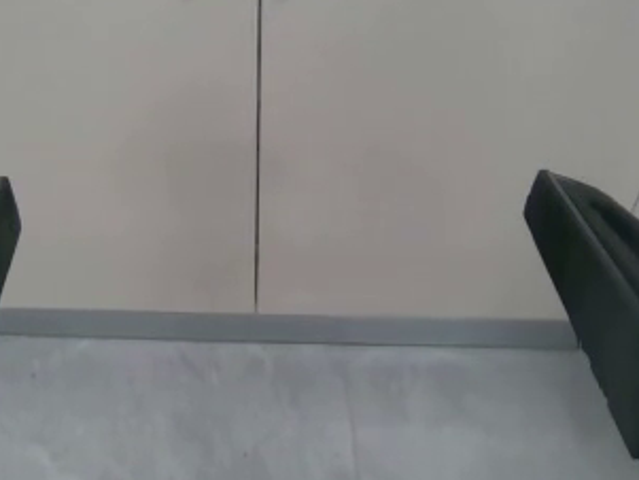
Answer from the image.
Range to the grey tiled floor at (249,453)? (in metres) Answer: 0.877 m
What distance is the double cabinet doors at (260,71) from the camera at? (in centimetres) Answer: 66.8 cm
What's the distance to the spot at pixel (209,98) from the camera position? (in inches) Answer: 26.9 in
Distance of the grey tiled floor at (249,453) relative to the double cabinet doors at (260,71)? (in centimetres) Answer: 48.2 cm
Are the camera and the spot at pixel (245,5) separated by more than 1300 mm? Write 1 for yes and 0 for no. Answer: 0
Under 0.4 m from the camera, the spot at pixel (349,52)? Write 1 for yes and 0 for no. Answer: 0
